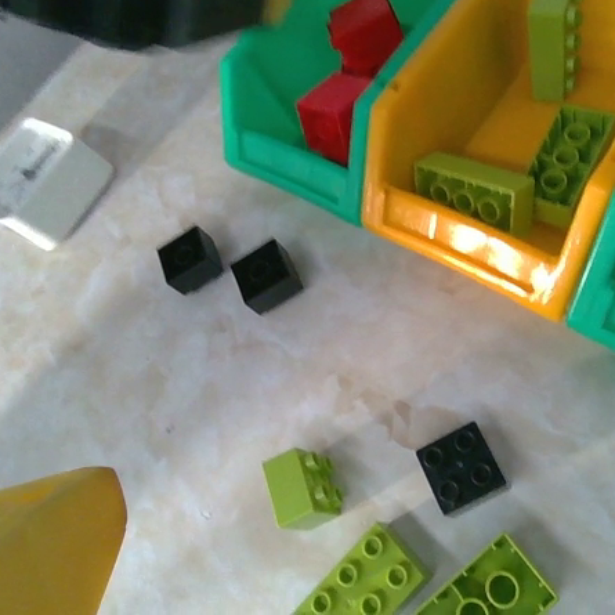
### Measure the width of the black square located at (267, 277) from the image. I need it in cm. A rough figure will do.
3 centimetres

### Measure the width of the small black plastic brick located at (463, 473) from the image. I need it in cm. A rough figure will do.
3 centimetres

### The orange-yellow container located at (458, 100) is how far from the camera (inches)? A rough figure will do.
12 inches

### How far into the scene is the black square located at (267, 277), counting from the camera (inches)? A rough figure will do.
13 inches

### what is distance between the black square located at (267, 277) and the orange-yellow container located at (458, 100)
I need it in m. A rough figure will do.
0.15 metres

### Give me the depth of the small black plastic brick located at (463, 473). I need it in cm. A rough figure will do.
24 centimetres

